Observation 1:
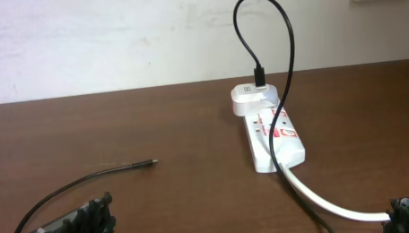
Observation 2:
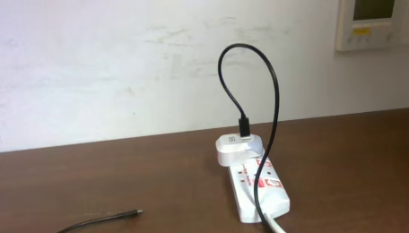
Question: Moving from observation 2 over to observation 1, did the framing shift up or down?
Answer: down

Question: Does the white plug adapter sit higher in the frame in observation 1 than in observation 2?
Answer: yes

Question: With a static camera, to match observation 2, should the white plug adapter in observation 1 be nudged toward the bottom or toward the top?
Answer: toward the bottom

